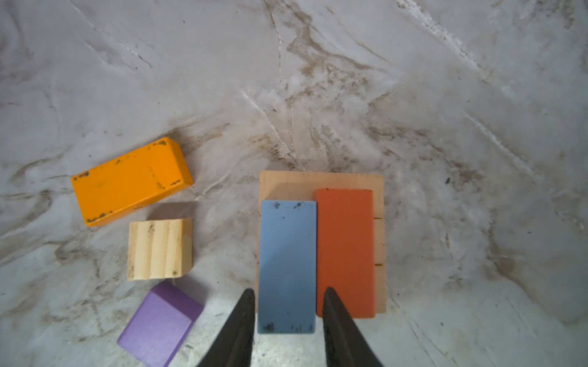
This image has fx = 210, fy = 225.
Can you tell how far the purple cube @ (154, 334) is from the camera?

0.109 m

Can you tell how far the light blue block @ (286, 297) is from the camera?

0.101 m

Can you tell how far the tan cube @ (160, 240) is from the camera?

0.115 m

